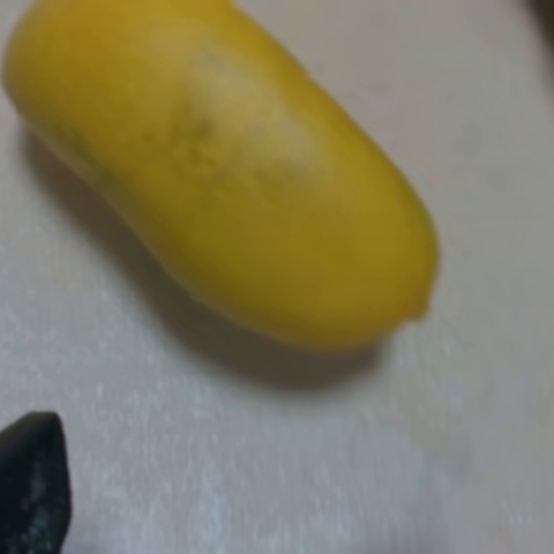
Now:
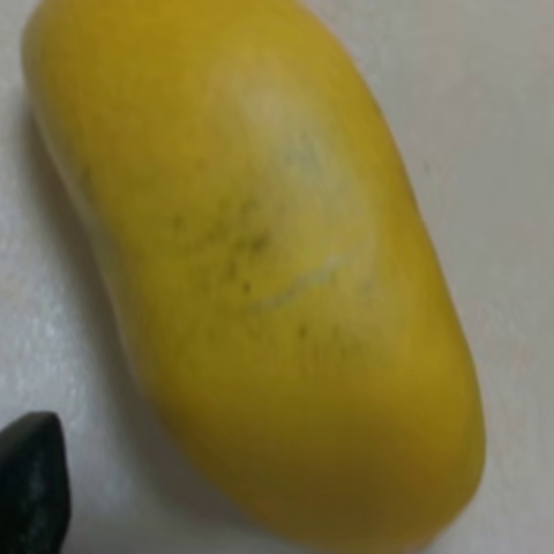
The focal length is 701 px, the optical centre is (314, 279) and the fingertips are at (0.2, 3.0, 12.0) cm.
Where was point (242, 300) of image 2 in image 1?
[211, 171]
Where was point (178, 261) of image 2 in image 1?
[159, 164]
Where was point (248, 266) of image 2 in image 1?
[205, 146]
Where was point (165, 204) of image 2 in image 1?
[135, 130]
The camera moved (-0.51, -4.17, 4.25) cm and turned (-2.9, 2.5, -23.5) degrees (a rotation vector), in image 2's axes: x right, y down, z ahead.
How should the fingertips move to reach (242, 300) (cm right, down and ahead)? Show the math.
Same point in image 1: (211, 171)
Lens distortion: small
With the camera's turn undone = (211, 171) rotated by (2.9, -2.5, 23.5) degrees = (239, 96)
Parallax in y = 96 − 300 = -204 px
Pixels from centre = 96 − 279 = -183 px
Depth = (focal length × move down − pixels from centre × move ahead) ÷ parallax = (701 × (-4.17) − (-183) × 4.25) ÷ (-204) = (-2923.17 − (-777.75)) ÷ (-204) = -2145.42 ÷ (-204) = 10.5 cm
Right of the camera = (x − centre x) × depth ÷ focal length = (242 − 314) × 10.5 ÷ 701 = -1.1 cm
Down from the camera = (y − centre y) × depth ÷ focal length = (300 − 279) × 10.5 ÷ 701 = 0.3 cm
From the fingertips = (right, down, depth) − fingertips = (-1.1, 0.3, 10.5) − (0.2, 3.0, 12.0) = (-1.3, -2.7, -1.5) cm
Between the fingers? no
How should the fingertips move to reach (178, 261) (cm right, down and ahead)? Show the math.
Same point in image 1: (159, 164)
Lens distortion: small
With the camera's turn undone = (159, 164) rotated by (2.9, -2.5, 23.5) degrees = (193, 67)
Parallax in y = 67 − 261 = -194 px
Pixels from centre = 67 − 279 = -212 px
Depth = (focal length × move down − pixels from centre × move ahead) ÷ parallax = (701 × (-4.17) − (-212) × 4.25) ÷ (-194) = (-2923.17 − (-901)) ÷ (-194) = -2022.17 ÷ (-194) = 10.4 cm
Right of the camera = (x − centre x) × depth ÷ focal length = (178 − 314) × 10.4 ÷ 701 = -2.0 cm
Down from the camera = (y − centre y) × depth ÷ focal length = (261 − 279) × 10.4 ÷ 701 = -0.3 cm
From the fingertips = (right, down, depth) − fingertips = (-2.0, -0.3, 10.4) − (0.2, 3.0, 12.0) = (-2.2, -3.3, -1.6) cm
Between the fingers? no
